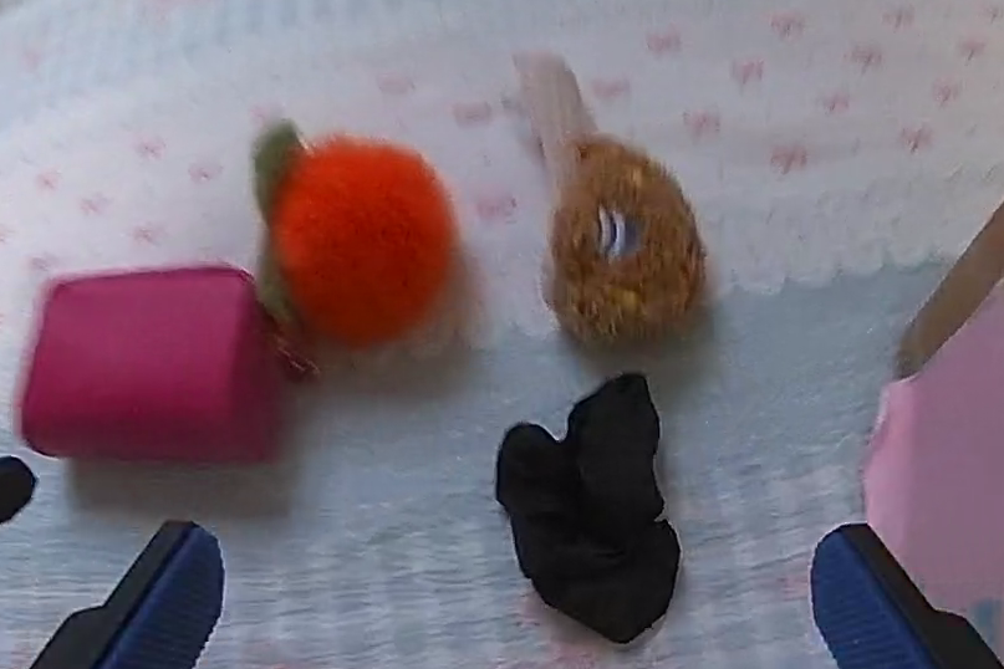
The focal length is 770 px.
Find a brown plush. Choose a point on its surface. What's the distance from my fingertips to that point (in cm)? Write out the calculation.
Where the fingertips would meet: pixel (518, 525), depth ≈ 12.9 cm
Brown plush: pixel (622, 228), depth ≈ 24.5 cm
Ahead = object depth − fingertip depth = 24.5 − 12.9 = 11.6 cm
Right of the fingertips ≈ 3.5 cm
Down from the fingertips ≈ -6.5 cm
Total distance = √(ahead² + right² + down²) = √(11.6² + 3.5² + (-6.5)²) = 13.7 cm
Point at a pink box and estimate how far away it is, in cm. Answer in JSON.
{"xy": [146, 362], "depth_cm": 23.7}
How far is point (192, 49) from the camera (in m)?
0.346
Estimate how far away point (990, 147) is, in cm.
28.4
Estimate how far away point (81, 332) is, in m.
0.243
